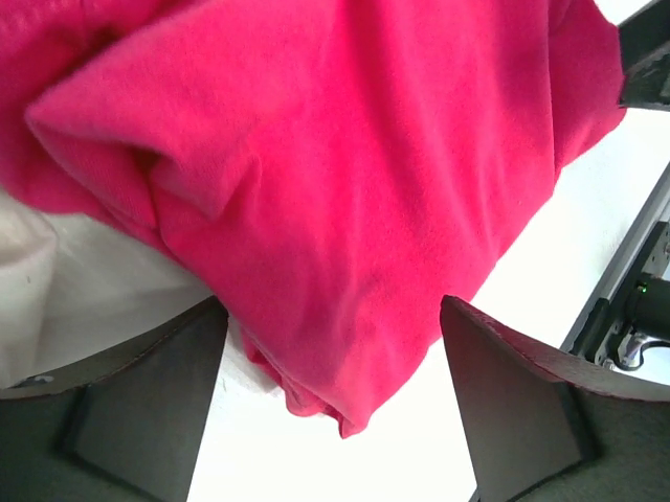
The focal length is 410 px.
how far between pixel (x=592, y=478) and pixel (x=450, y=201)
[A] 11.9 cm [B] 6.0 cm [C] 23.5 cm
A
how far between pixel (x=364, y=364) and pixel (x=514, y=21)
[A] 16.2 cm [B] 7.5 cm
A
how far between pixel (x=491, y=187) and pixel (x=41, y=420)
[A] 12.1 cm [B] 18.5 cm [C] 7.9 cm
B
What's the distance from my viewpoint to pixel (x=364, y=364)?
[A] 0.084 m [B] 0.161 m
B
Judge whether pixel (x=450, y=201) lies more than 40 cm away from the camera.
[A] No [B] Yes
A
